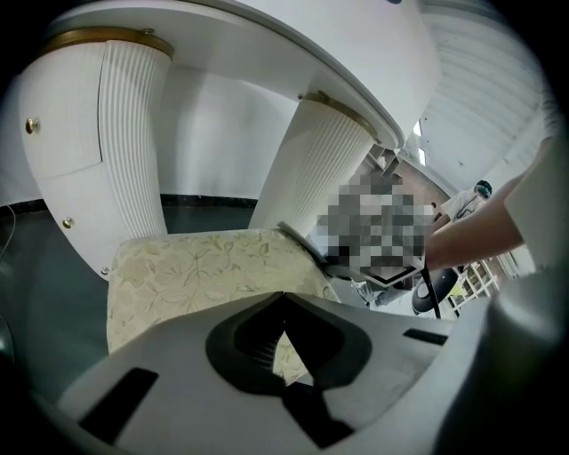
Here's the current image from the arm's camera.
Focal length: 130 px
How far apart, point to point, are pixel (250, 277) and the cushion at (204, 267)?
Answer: 6.4 centimetres.
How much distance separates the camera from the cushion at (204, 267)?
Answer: 16.3 centimetres.
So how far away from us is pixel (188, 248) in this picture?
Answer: 17.1 centimetres.
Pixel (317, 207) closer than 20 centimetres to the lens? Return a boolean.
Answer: False
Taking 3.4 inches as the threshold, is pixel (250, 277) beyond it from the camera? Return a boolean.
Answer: True
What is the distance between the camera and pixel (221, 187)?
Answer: 79.2 centimetres.
